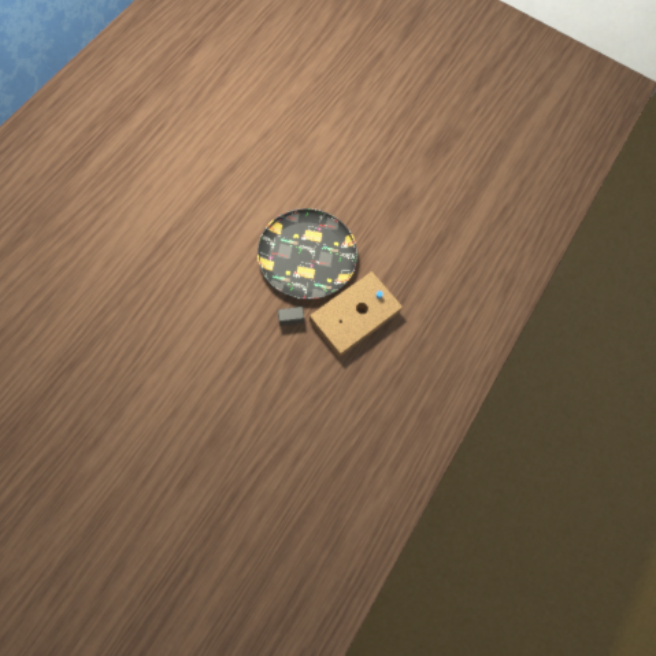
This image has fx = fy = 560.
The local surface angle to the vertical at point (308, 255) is 90°.
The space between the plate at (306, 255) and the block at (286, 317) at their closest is 2.0 cm.
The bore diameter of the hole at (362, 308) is 2.5 cm.
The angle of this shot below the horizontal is 71°.
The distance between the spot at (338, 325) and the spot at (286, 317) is 10.1 cm.
